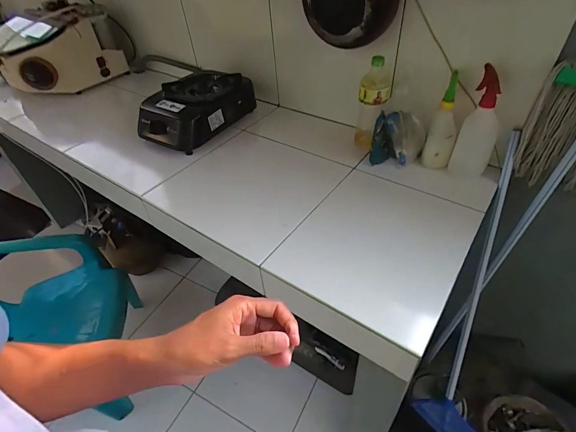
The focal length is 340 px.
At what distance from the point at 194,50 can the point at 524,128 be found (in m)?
1.046

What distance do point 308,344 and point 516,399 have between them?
0.706m

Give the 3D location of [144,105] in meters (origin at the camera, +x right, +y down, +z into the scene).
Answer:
(-0.433, -0.331, 1.009)

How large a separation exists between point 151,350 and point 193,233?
0.493m

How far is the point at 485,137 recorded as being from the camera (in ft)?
2.551

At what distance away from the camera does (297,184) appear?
1137 millimetres

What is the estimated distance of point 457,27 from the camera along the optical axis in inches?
27.65

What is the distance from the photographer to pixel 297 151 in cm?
103.7

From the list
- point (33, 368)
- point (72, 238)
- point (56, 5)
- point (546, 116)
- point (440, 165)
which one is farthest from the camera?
point (56, 5)

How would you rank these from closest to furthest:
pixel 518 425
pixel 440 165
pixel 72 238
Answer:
pixel 440 165 < pixel 518 425 < pixel 72 238

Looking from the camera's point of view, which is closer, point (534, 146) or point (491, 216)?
point (534, 146)

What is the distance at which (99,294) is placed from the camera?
1.355 meters

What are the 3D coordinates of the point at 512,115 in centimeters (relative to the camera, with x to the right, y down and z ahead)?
(52.1, -23.4, 77.8)

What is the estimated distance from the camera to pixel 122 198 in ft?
3.066

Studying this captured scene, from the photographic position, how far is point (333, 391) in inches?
49.03

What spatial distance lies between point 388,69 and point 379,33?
0.292ft

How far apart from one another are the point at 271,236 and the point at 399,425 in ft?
2.461

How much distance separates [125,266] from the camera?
1694 mm

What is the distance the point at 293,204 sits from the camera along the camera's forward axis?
3.891 ft

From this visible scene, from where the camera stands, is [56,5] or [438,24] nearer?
[438,24]

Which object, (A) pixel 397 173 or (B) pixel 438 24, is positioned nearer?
(B) pixel 438 24

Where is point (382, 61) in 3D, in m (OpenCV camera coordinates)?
(0.234, -0.384, 0.833)

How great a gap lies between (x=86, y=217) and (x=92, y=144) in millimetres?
615
